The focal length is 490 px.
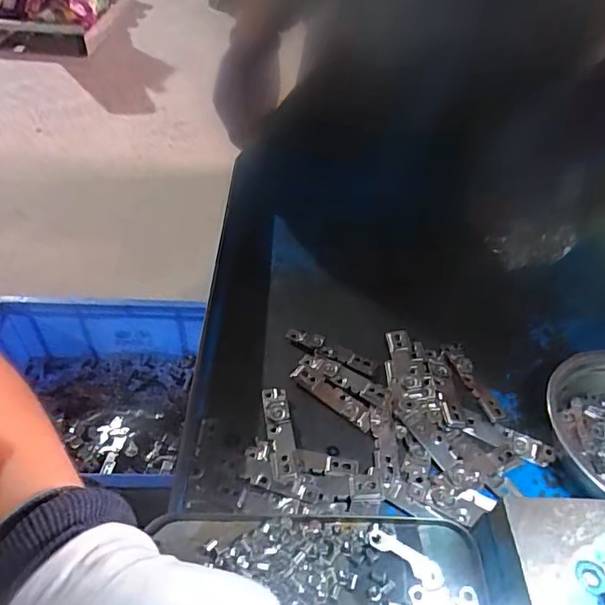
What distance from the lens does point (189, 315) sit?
2.946ft

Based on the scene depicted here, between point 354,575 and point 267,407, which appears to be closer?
point 354,575

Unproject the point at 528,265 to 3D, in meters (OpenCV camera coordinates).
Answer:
(0.259, -0.042, 0.568)

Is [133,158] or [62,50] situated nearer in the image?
[133,158]

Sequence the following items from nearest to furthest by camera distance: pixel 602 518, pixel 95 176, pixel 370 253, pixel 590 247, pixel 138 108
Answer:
pixel 602 518 → pixel 590 247 → pixel 370 253 → pixel 95 176 → pixel 138 108

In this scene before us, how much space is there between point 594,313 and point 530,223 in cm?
11.4

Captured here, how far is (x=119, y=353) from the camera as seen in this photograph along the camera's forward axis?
959 mm

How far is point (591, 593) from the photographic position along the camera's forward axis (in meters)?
0.239

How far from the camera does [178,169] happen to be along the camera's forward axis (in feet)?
5.873

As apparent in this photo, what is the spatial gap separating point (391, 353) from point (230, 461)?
6.89 inches

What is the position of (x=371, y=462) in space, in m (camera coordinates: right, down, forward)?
(0.053, 0.123, 0.382)

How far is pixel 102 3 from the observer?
2240 mm

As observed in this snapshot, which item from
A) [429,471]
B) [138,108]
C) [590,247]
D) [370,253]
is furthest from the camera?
[138,108]

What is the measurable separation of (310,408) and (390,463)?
78 millimetres

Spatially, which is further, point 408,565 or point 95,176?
point 95,176

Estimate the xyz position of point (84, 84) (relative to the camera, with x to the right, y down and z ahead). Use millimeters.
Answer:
(-885, -885, 2009)

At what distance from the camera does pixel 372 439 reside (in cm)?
39.7

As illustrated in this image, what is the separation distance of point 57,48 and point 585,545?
2.450 meters

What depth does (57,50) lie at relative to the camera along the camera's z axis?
2063 millimetres

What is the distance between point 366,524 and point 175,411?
63.3 cm

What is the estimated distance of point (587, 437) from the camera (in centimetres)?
39.9

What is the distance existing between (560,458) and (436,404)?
10.3cm

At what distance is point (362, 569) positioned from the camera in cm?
28.3
